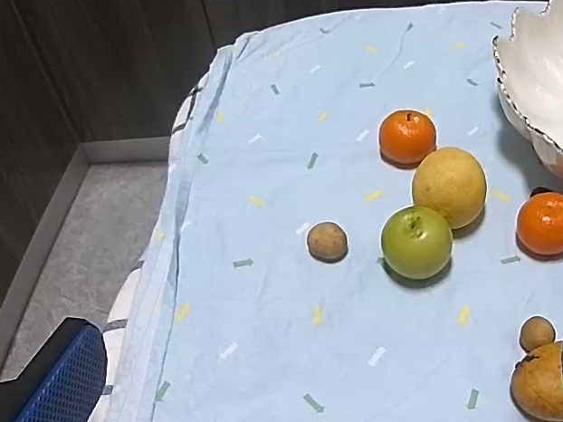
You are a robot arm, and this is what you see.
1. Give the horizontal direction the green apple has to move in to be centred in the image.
left
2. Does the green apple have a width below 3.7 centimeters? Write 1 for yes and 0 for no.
0
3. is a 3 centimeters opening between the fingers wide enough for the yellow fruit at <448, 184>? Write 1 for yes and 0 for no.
0
